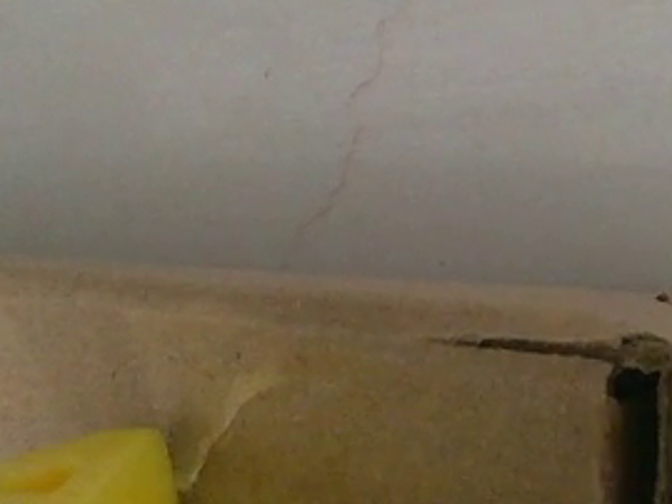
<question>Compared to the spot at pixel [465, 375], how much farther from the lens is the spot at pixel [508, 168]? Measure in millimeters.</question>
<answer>Depth difference is 154 mm.</answer>
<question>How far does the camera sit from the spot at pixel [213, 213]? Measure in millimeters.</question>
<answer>Depth: 269 mm.</answer>
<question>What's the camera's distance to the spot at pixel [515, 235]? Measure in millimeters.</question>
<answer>It's 236 mm away.</answer>
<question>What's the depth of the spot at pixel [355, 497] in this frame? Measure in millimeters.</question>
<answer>It's about 86 mm away.</answer>
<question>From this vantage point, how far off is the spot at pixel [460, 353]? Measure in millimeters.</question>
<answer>It's roughly 80 mm from the lens.</answer>
